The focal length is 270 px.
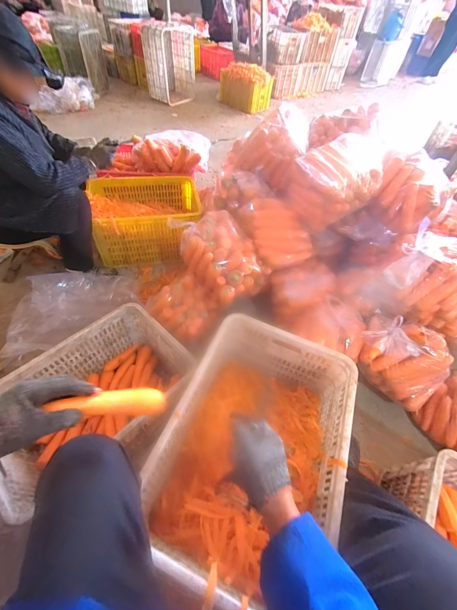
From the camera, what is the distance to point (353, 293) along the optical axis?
3.311ft

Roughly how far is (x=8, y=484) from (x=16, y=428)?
46.0cm

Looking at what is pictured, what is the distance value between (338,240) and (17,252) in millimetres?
1417

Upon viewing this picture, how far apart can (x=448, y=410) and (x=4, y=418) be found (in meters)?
1.18

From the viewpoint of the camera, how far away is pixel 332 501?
0.58 m

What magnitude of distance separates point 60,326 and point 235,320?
2.419 ft

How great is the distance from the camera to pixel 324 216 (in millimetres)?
955

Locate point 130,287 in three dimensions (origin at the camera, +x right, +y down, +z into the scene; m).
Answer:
(-0.414, -0.074, 1.138)

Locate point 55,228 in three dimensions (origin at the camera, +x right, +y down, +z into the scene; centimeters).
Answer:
(-64.3, -28.5, 100.0)

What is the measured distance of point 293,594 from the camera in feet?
1.06

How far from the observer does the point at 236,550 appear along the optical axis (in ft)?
2.00

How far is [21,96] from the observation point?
0.89 meters

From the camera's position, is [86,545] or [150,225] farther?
[150,225]

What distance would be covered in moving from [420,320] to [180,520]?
37.01 inches

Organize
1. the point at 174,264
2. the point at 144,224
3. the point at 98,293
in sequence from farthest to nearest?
the point at 174,264 > the point at 144,224 > the point at 98,293

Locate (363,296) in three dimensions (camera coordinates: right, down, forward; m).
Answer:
(0.507, -0.033, 1.005)

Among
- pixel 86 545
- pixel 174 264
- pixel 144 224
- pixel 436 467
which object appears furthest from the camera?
pixel 174 264

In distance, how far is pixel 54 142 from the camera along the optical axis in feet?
3.73

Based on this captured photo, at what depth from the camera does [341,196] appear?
879 mm

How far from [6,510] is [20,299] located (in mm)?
779

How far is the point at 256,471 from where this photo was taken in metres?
0.40

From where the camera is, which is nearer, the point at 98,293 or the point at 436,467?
the point at 436,467

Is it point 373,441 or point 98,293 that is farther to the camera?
point 98,293
